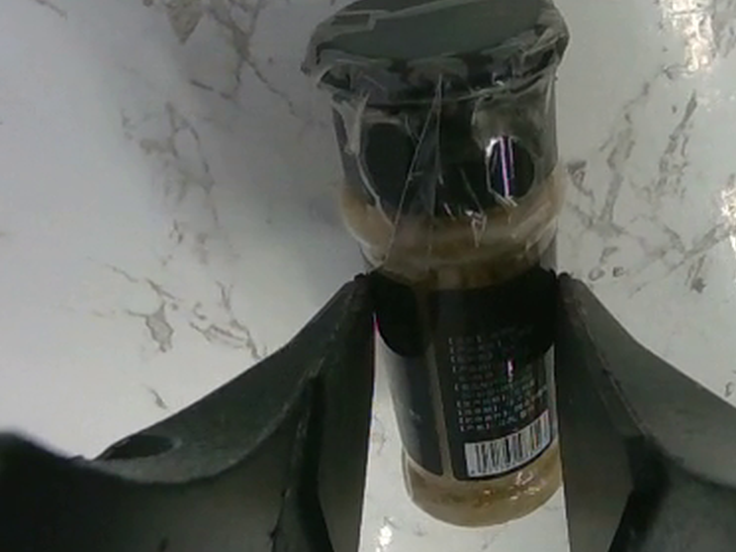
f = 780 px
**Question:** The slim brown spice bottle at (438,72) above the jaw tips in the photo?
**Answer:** yes

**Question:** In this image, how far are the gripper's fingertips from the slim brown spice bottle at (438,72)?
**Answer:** about 0.053 meters

